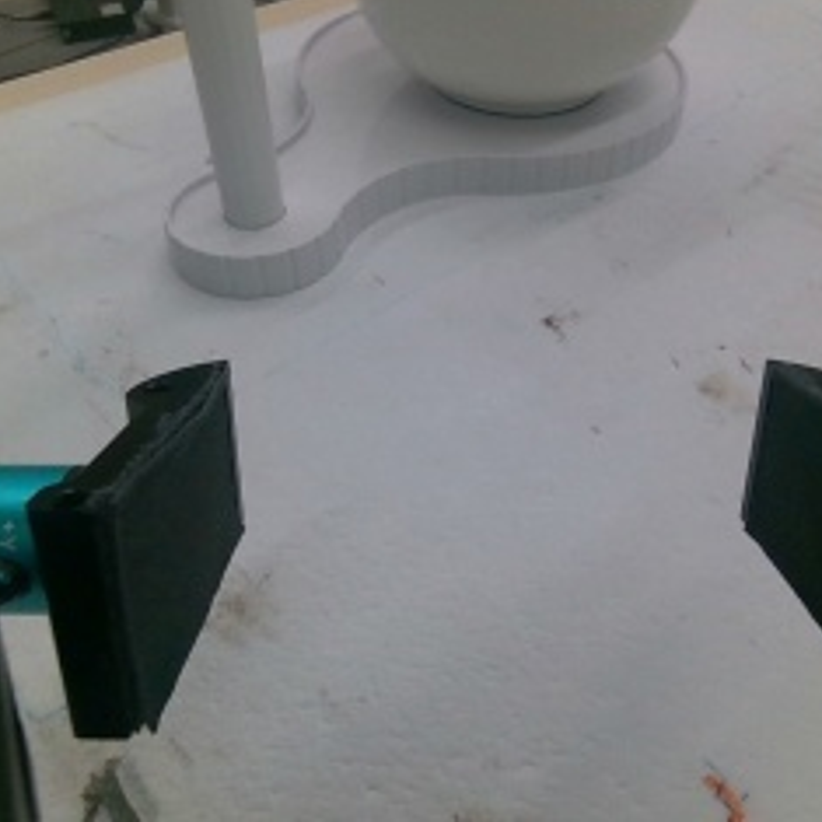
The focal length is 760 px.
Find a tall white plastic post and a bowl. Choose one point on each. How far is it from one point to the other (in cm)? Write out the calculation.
Tall white plastic post: pixel (222, 78), depth: about 21.2 cm
Bowl: pixel (522, 47), depth: about 26.0 cm
Difference across the image: about 9.6 cm
Depth difference = 26.0 - 21.2 = 4.8 cm
Distance = sqrt(difference across the image^2 + depth difference^2) = sqrt(9.6^2 + 4.8^2) = 10.7 cm
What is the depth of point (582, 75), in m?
0.274
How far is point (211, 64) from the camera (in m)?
0.209
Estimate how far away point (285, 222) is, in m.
0.247
